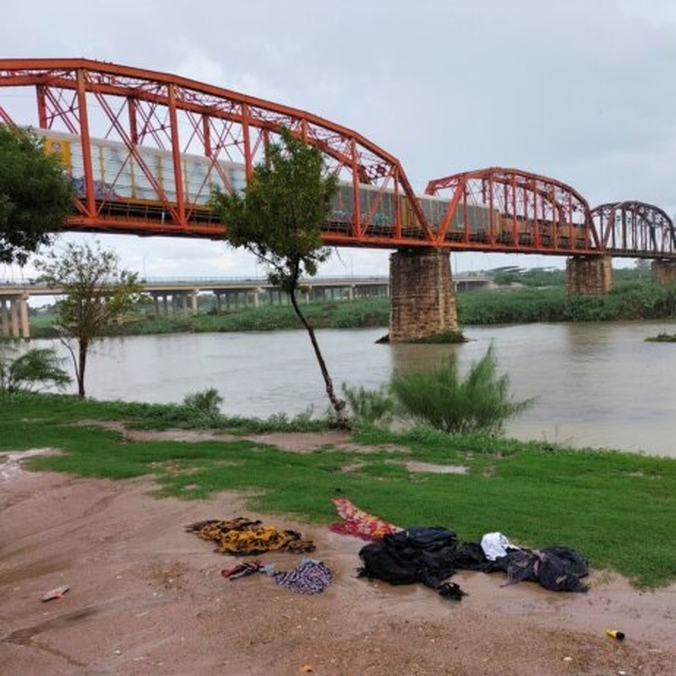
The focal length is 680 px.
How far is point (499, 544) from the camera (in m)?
5.70
